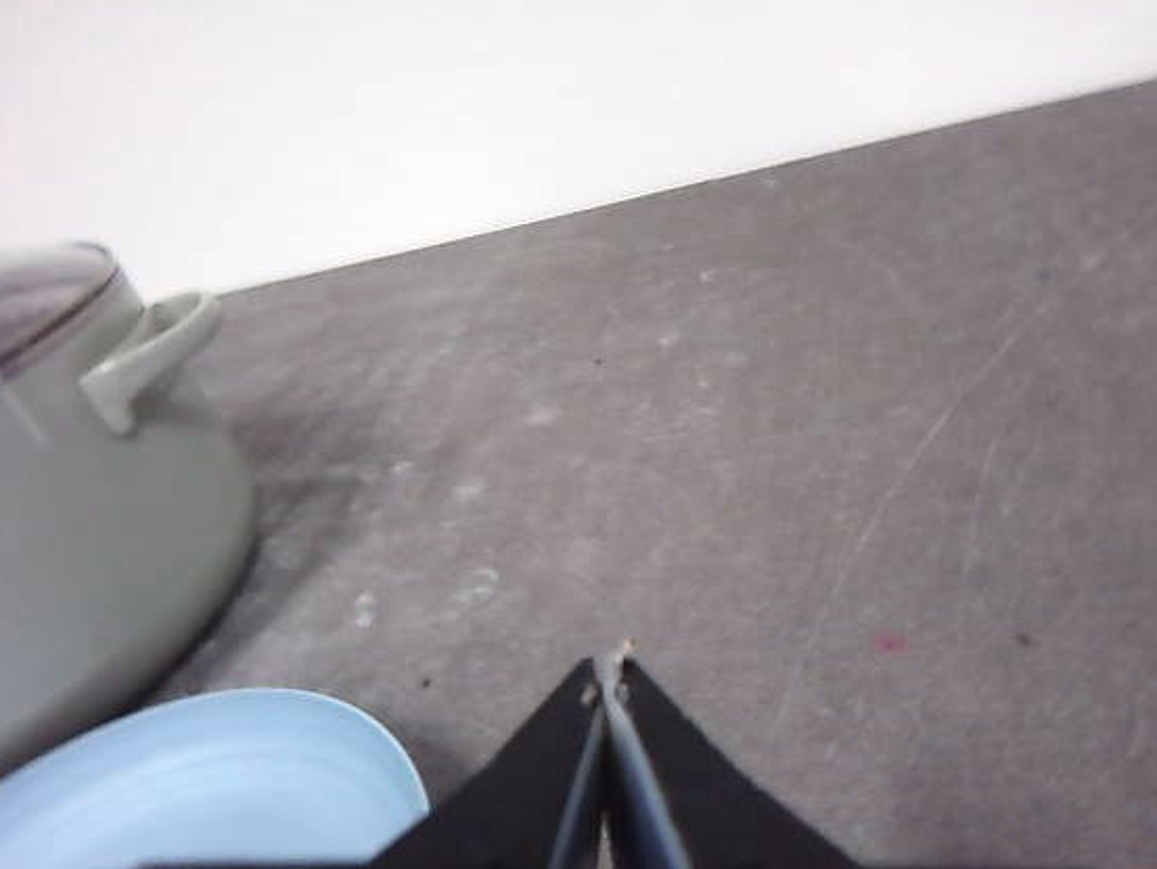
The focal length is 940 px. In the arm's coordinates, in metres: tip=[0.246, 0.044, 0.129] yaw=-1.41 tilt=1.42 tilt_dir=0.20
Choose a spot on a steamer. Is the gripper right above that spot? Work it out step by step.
Steamer: pixel (47, 526)
Going straight down, the gripper lands: below the image
Gap right in the image ≈ -0.199 m
Gap up in the image ≈ 0.166 m
Image right, in the arm's axes = (cos(yaw), sin(yaw)) = (cos(-1.41), sin(-1.41)) = (0.160, -0.987)
Image up, in the arm's axes = (-sin(yaw), cos(yaw)) = (0.987, 0.160)
Move = gap right × image right + gap up × image up = -0.199 × (0.160, -0.987) + 0.166 × (0.987, 0.160) = (0.132, 0.223) m
New position = tip + move = (0.246, 0.044) + (0.132, 0.223) = (0.378, 0.267) m
Distance to move = √(0.132² + 0.223²) = 0.259 m
Lined up (within 0.02 m)? 0.259 ≥ 0.02, so no
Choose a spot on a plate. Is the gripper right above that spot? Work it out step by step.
Plate: pixel (153, 805)
Going straight down, the gripper lands: below the image
Gap right in the image ≈ -0.183 m
Gap up in the image ≈ 0.117 m
Image right, in the arm's axes = (cos(yaw), sin(yaw)) = (cos(-1.41), sin(-1.41)) = (0.160, -0.987)
Image up, in the arm's axes = (-sin(yaw), cos(yaw)) = (0.987, 0.160)
Move = gap right × image right + gap up × image up = -0.183 × (0.160, -0.987) + 0.117 × (0.987, 0.160) = (0.086, 0.199) m
New position = tip + move = (0.246, 0.044) + (0.086, 0.199) = (0.332, 0.243) m
Distance to move = √(0.086² + 0.199²) = 0.217 m
Lined up (within 0.02 m)? 0.217 ≥ 0.02, so no
